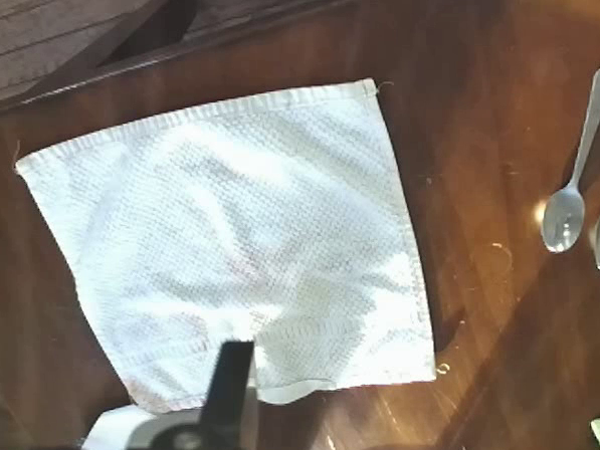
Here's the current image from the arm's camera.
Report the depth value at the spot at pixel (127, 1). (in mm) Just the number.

1342

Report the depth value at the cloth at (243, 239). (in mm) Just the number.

591

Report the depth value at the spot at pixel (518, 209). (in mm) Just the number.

548

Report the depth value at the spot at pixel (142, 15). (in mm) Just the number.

1093

